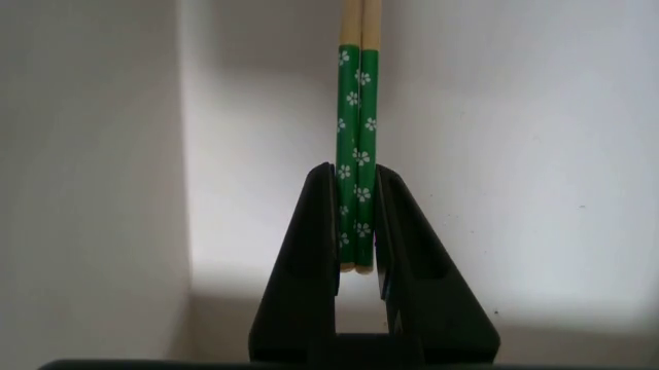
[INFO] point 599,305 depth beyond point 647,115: 46 mm.
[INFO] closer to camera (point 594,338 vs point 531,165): Point 531,165.
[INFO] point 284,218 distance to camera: 217 mm.
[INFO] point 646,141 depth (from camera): 184 mm.
